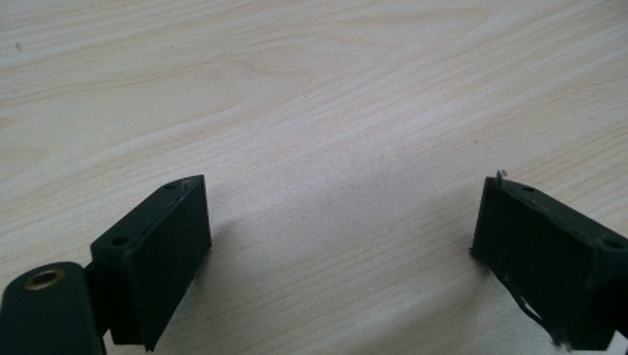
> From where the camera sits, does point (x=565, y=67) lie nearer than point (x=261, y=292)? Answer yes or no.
no
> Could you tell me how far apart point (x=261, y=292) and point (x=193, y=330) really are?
0.021 metres
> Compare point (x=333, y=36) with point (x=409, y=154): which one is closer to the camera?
point (x=409, y=154)
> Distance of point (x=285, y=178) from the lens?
0.113 metres
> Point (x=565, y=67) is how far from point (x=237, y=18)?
0.147 metres
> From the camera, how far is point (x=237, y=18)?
0.153 metres
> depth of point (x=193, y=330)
0.090 metres
